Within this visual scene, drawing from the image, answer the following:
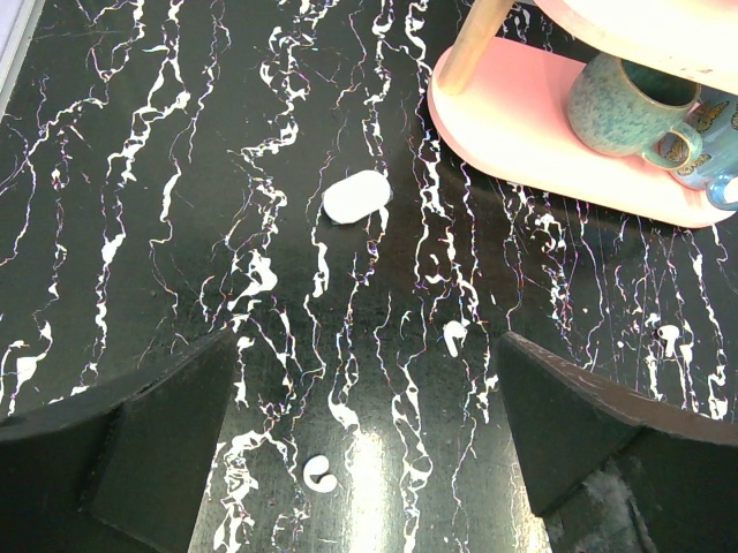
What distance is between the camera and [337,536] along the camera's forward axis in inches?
13.63

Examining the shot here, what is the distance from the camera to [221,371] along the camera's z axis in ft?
0.442

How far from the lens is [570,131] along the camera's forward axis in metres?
0.485

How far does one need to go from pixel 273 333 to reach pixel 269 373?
0.034 m

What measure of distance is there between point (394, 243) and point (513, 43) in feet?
0.938

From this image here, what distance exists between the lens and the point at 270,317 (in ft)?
1.269

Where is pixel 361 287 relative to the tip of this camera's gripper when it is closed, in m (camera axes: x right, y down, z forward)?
(-0.006, -0.013, 0.264)

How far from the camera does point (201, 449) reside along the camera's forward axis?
119mm

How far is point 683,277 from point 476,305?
0.847 ft

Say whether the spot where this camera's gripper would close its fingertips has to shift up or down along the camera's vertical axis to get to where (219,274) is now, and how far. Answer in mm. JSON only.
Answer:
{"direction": "up", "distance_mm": 24}

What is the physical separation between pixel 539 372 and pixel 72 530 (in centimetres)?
10.0

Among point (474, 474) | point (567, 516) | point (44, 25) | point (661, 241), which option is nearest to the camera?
point (567, 516)

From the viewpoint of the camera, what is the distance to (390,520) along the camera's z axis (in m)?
0.358

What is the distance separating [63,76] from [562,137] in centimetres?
49.7

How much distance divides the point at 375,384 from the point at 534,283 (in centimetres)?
19.4

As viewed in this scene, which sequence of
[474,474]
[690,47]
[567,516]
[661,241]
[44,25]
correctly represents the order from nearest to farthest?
[567,516] → [690,47] → [474,474] → [44,25] → [661,241]

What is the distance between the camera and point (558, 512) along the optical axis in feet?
0.329

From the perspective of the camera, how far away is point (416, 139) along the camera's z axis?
477 mm

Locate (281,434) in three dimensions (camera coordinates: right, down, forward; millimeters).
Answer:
(-71, 124, 360)

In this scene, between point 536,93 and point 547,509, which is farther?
point 536,93

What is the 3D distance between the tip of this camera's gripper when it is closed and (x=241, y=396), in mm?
248

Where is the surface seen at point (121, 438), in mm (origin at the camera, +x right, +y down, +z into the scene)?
(-45, 29, 81)

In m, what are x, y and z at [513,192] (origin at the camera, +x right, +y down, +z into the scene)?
(0.154, -0.095, 0.483)

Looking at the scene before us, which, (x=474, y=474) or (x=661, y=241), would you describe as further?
(x=661, y=241)

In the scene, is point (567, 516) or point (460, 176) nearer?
point (567, 516)

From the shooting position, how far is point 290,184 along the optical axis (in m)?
0.429

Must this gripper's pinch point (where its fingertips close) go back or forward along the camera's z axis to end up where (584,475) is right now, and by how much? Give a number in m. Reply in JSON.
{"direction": "back", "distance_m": 0.060}
